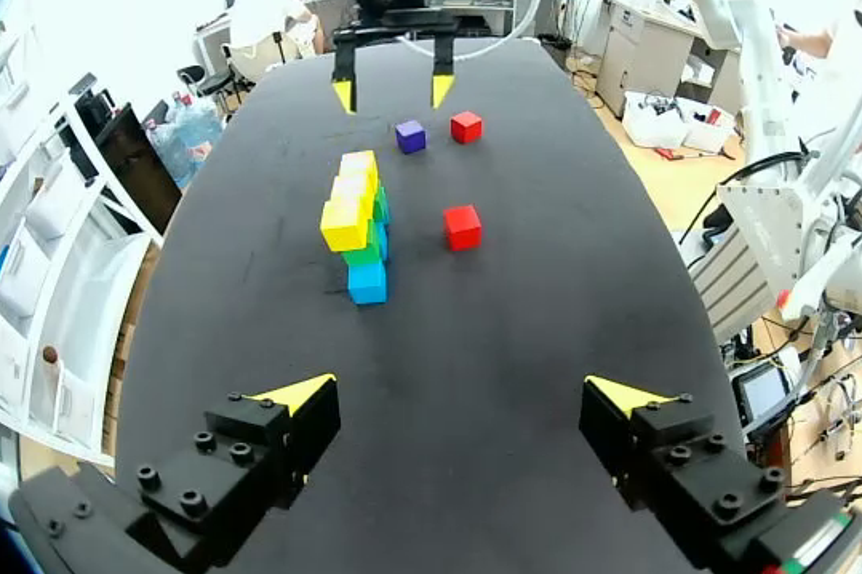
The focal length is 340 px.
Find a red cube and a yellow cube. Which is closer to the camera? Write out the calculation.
Red cube: at (462, 223), depth ≈ 32.7 cm
Yellow cube: at (344, 226), depth ≈ 25.0 cm
Compare the depths: 25.0 < 32.7
Closer: yellow cube
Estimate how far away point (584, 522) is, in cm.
19.5
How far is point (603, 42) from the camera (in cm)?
196.2
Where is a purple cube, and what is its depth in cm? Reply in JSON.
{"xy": [413, 138], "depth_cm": 41.7}
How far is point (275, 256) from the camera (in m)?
0.341
